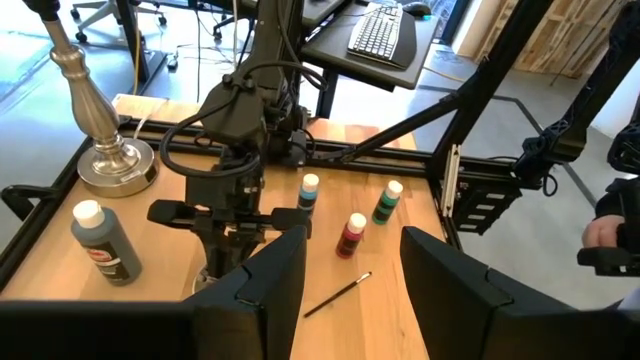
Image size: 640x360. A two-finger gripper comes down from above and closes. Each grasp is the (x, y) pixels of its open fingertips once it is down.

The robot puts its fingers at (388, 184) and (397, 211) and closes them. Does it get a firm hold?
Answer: Yes

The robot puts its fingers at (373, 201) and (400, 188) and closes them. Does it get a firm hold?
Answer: Yes

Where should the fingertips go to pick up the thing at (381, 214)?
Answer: [[377, 191], [402, 204]]

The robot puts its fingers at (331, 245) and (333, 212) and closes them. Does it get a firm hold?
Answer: No

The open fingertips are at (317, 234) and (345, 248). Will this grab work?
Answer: No

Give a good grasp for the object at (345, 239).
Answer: [[339, 225], [367, 237]]

